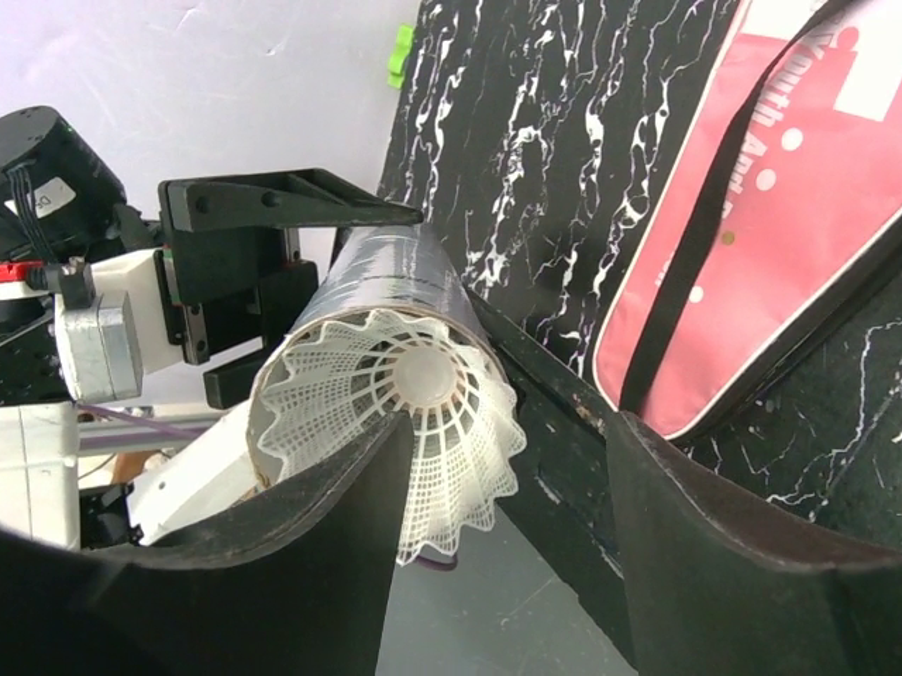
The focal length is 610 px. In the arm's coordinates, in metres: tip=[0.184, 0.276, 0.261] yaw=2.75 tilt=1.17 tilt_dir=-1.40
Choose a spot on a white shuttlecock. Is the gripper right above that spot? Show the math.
White shuttlecock: at (379, 362)
Where the gripper would land: (896, 395)
Error right in the image ≈ -0.055 m
Error up in the image ≈ 0.015 m
Image right, in the arm's axes = (cos(yaw), sin(yaw)) = (cos(2.75), sin(2.75)) = (-0.924, 0.382)
Image up, in the arm's axes = (-sin(yaw), cos(yaw)) = (-0.382, -0.924)
Move = error right × image right + error up × image up = -0.055 × (-0.924, 0.382) + 0.015 × (-0.382, -0.924) = (0.045, -0.035) m
Goal = tip + move = (0.184, 0.276) + (0.045, -0.035) = (0.229, 0.241) m
Length of the move = √(0.045² + (-0.035)²) = 0.057 m
Lined up (within 0.02 m)? 0.057 ≥ 0.02, so no
